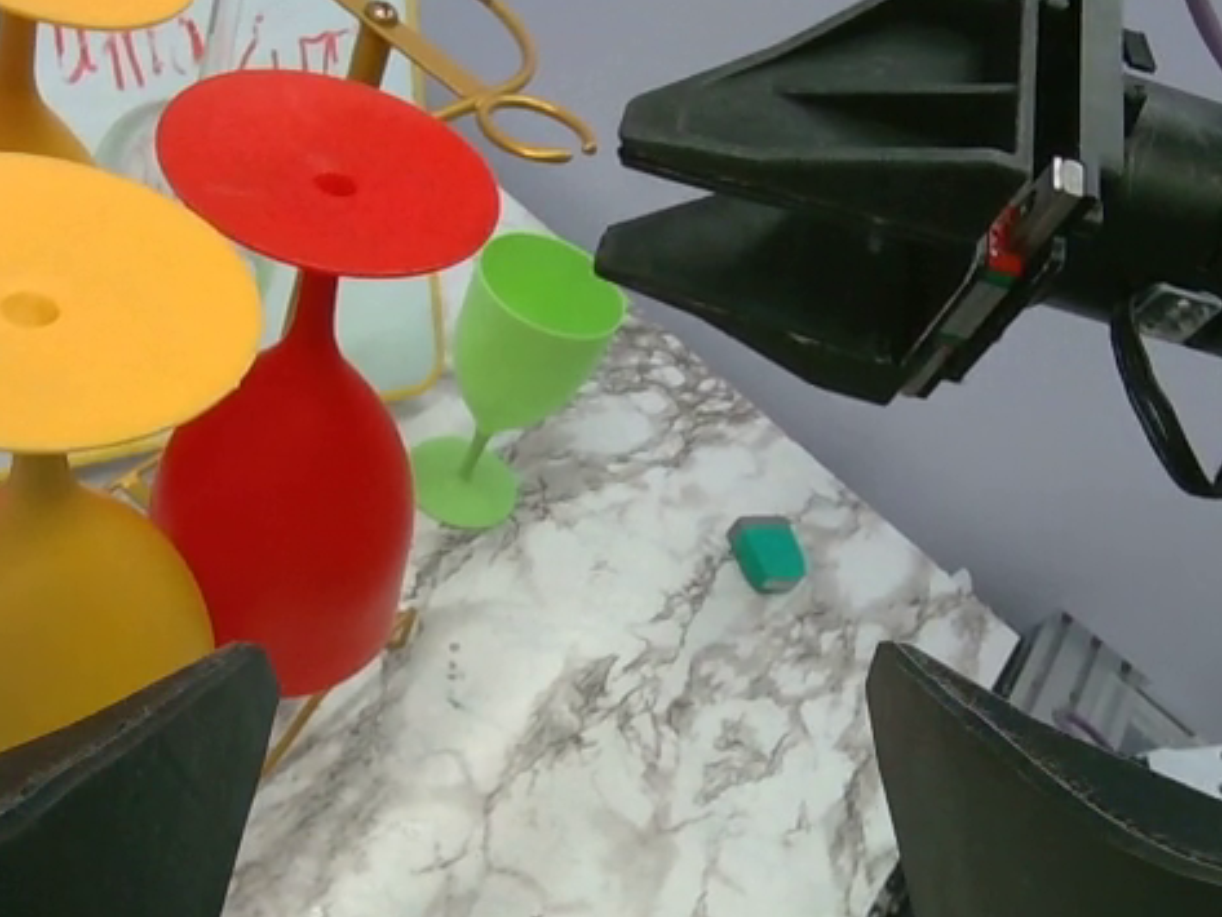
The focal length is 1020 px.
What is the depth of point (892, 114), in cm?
21.3
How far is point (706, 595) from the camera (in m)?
0.679
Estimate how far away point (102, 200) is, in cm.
19.1
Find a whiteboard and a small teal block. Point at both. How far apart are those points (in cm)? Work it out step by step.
Whiteboard: pixel (99, 76), depth ~ 48.4 cm
Small teal block: pixel (766, 543), depth ~ 70.6 cm
Difference across the image ~ 42.0 cm
Depth difference = 70.6 - 48.4 = 22.2 cm
Total distance = sqrt(difference across the image**2 + depth difference**2) = sqrt(42.0**2 + 22.2**2) = 47.5 cm
